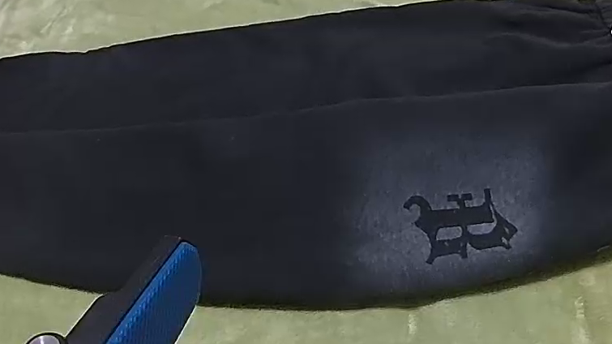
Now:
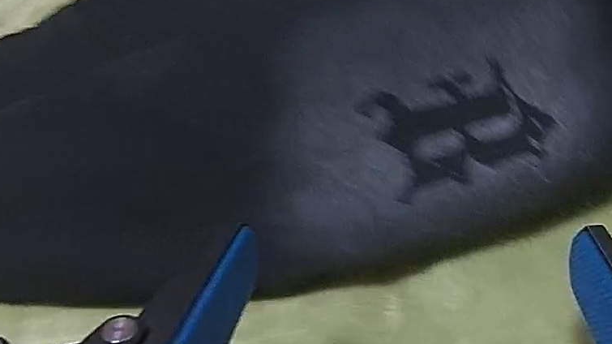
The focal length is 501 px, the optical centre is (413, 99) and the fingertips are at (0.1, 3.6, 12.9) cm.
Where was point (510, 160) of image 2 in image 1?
[490, 248]
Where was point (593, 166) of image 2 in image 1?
[537, 257]
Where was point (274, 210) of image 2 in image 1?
[345, 257]
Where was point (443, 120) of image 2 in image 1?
[453, 219]
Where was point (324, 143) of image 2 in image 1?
[381, 221]
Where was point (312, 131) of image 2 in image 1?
[374, 212]
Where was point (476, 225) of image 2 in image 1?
[468, 281]
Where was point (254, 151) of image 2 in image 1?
[332, 217]
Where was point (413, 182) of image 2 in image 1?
[433, 252]
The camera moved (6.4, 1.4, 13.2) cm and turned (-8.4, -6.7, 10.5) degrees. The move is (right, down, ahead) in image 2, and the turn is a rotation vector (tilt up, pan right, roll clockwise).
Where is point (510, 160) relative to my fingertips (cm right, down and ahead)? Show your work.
Same point in image 1: (490, 248)
Lens distortion: too large to triangulate
Depth by eye ≈ 18.3 cm
Right of the camera = (x − centre x) × depth ÷ focal length = (510 − 413) × 18.3 ÷ 501 = 3.5 cm
Down from the camera = (y − centre y) × depth ÷ focal length = (160 − 99) × 18.3 ÷ 501 = 2.2 cm
Offset = (right, down, depth) − fingertips = (3.5, 2.2, 18.3) − (0.1, 3.6, 12.9) = (3.4, -1.4, 5.4) cm
If I closed now, would that point be between the fingertips? no
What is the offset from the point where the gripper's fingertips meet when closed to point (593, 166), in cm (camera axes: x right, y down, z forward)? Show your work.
Same point in image 1: (537, 257)
Lens distortion: too large to triangulate
Depth by eye ≈ 17.3 cm
Right of the camera ≈ 6.5 cm
Down from the camera ≈ 2.4 cm
Offset = (right, down, depth) − fingertips = (6.5, 2.4, 17.3) − (0.1, 3.6, 12.9) = (6.4, -1.2, 4.4) cm
If I closed now, would that point be between the fingertips? no
